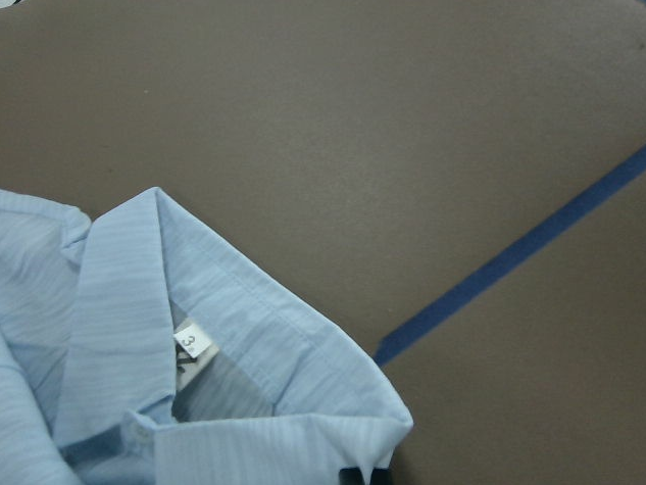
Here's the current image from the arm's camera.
<question>Let me know how far beyond point (239, 336) point (467, 42) sits along the viewing direction. [centimeters] Digits only.</question>
<answer>7.5</answer>
<question>Camera distance of the small white neck tag at (190, 341) (centimeters)? Digits only.</question>
<answer>22.1</answer>
<question>how far away is the collar at (251, 335) from the camera in this shot
[centimeters] Digits only.</question>
<answer>21.4</answer>
<question>What's the extra depth of point (574, 42) beyond point (107, 339) (centimeters)? Digits only.</question>
<answer>5.9</answer>
<question>So how far away from us is point (475, 404) in this picture (centimeters)? Digits only.</question>
<answer>19.5</answer>
<question>How far away from the viewer does point (157, 419) sit (centimeters)? Digits only.</question>
<answer>20.2</answer>
<question>Please report the distance between the lens and point (539, 276). [centimeters] Digits only.</question>
<answer>21.5</answer>
<question>Give me the direct distance from the small white neck tag at (190, 341) to the collar at (251, 335). [centimeters] Digits only.</question>
<answer>3.1</answer>
